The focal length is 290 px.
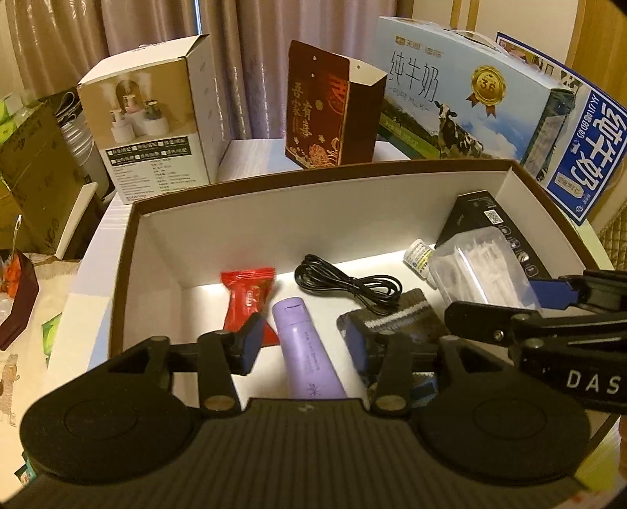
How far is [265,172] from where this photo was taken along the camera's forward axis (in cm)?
38.5

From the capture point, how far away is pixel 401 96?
0.369 meters

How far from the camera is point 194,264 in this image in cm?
24.1

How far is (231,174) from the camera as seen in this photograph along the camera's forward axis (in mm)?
381

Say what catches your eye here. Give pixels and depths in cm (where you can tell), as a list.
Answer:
- red candy packet (249, 296): 23.3 cm
- large open box (274, 219): 22.2 cm
- black cable (349, 284)
- purple bottle (308, 352): 21.3 cm

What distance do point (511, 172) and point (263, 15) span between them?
3.497 feet

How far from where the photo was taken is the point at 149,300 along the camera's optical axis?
178 mm

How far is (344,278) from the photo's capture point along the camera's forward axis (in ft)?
0.838

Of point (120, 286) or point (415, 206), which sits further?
point (415, 206)

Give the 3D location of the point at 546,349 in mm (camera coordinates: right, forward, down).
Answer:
(81, 69, 34)

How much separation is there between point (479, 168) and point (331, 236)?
153 mm

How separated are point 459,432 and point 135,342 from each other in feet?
0.535

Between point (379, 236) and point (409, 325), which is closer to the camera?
point (409, 325)

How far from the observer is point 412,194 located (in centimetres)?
23.4

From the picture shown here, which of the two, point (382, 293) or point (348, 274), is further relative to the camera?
point (348, 274)

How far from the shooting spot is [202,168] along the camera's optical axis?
317 mm

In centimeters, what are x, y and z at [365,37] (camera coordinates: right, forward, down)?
(24.6, 95.1, -86.5)

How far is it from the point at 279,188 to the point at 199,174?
168 millimetres
